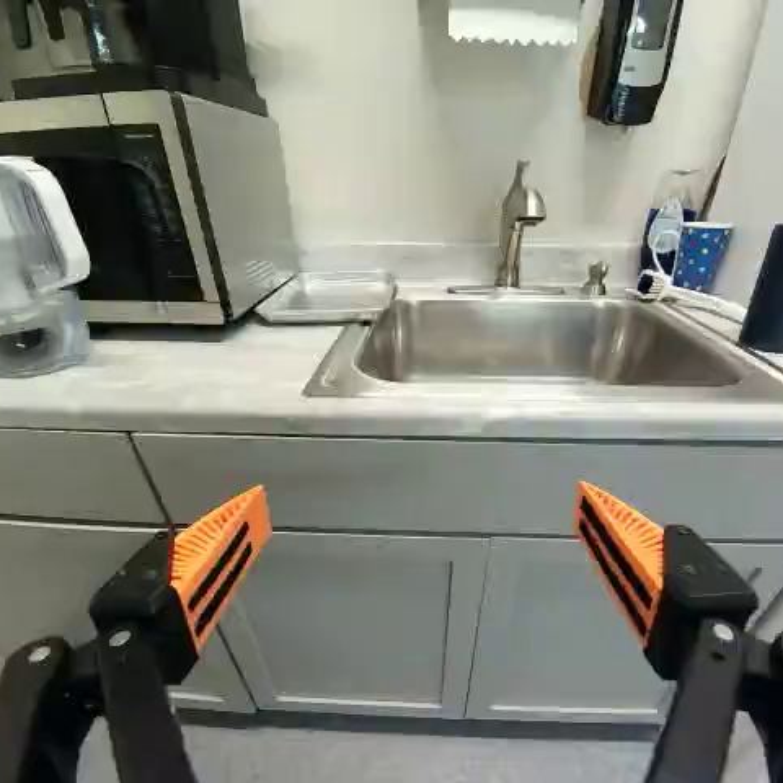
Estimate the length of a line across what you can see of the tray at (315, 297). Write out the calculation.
True span ~ 24.3 cm
Edges: (268, 298), (393, 296)
Apparent span = sqrt((393 - 268)**2 + (298 - 296)**2) = 125 px
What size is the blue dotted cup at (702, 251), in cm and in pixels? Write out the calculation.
True span ~ 12.2 cm
Edges: (696, 288), (708, 223)
Apparent span = sqrt((708 - 696)**2 + (288 - 223)**2) = 66 px
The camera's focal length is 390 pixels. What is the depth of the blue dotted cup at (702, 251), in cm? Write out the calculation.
Depth = focal length * true span / apparent span = 390 * 12.2 / 66 = 72.1 cm
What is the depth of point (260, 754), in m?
0.811
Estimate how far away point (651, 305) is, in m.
0.786
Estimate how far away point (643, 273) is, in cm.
81.3
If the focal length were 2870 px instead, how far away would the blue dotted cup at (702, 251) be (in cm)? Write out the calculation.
Depth = focal length * true span / apparent span = 2870 * 12.2 / 66 = 530.5 cm
